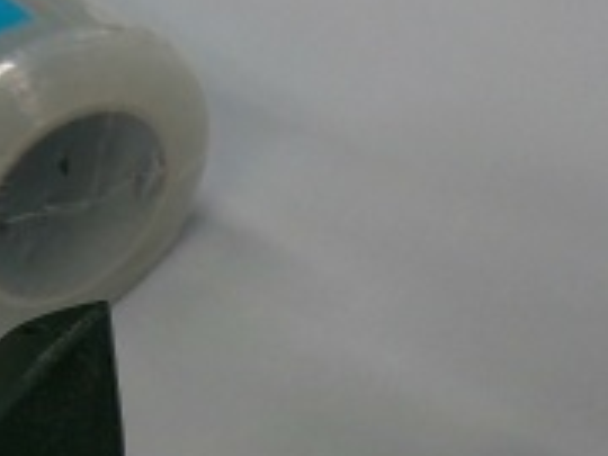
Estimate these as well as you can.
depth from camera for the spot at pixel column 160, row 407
~12.8 cm
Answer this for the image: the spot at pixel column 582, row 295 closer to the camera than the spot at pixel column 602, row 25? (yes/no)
yes
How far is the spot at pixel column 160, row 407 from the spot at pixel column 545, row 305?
~7.3 cm
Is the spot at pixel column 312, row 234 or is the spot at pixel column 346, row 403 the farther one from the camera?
the spot at pixel column 312, row 234
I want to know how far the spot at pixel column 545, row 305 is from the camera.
~13.5 cm
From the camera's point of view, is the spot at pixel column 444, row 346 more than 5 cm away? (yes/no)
yes
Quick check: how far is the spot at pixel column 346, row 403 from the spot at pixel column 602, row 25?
~11.7 cm
